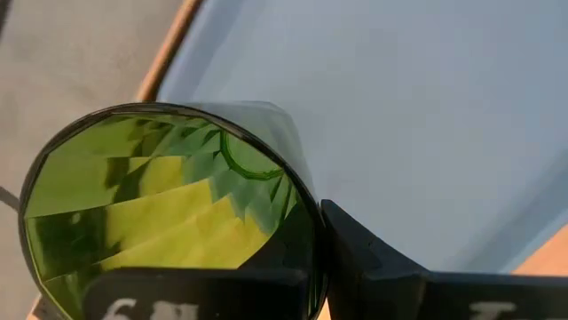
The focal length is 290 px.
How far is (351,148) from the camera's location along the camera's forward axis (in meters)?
0.265

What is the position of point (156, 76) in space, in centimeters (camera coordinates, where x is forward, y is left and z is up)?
(26.1, 11.9, 7.8)

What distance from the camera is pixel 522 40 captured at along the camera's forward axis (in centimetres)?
22.5

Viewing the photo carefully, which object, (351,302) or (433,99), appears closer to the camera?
(351,302)

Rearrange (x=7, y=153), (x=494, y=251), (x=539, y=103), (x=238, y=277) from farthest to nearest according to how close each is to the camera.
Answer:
(x=7, y=153) → (x=494, y=251) → (x=539, y=103) → (x=238, y=277)

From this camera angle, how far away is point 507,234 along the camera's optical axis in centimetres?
25.8

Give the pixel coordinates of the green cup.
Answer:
(169, 204)

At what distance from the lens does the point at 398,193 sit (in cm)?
26.7

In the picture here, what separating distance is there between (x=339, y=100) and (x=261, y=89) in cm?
7.2

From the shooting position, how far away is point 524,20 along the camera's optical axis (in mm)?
222

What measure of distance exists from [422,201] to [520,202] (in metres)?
0.083

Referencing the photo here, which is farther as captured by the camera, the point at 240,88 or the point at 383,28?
the point at 240,88

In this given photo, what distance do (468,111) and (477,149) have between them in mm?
35

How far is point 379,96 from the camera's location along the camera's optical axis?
251 millimetres

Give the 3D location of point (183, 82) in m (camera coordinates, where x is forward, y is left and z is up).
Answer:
(0.266, 0.096, 0.075)

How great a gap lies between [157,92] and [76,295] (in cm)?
18.9

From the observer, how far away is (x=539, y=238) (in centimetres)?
24.0

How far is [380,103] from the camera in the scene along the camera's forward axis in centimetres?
25.2
